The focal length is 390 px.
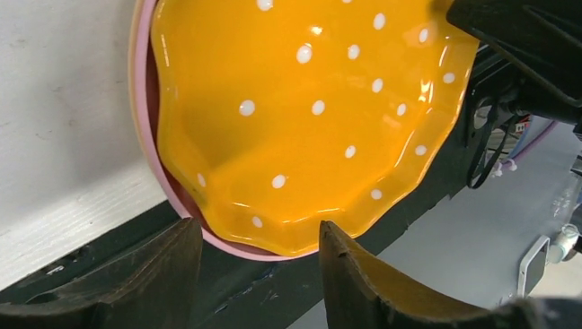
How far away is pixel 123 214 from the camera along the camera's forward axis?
0.640 feet

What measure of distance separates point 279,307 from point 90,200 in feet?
0.58

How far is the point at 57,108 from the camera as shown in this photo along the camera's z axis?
15.9 cm

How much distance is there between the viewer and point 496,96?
383 mm

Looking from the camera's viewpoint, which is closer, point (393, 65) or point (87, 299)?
point (87, 299)

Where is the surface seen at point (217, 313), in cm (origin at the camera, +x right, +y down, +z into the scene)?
(-5.1, 10.3, 26.1)

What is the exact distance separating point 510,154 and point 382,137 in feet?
1.00

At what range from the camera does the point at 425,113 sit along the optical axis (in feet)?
0.84

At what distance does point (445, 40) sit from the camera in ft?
0.78

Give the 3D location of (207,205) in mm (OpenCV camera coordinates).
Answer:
(-38, 19, 175)

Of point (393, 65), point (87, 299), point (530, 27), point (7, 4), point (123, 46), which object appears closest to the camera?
point (87, 299)

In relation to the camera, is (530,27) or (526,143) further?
(526,143)

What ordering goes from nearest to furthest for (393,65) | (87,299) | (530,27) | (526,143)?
(87,299), (530,27), (393,65), (526,143)

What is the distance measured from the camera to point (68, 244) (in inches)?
7.19

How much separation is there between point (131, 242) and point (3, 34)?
114mm

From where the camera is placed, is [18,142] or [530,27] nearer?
[18,142]

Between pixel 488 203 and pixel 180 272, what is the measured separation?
47.3cm

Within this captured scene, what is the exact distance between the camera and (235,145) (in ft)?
0.61

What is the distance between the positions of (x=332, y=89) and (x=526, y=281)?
71.1cm

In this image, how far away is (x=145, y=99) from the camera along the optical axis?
142 mm

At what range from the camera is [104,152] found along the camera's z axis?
0.18 meters

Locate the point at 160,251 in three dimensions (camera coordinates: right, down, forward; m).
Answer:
(-0.035, 0.023, 0.102)

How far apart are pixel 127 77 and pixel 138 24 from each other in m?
0.04
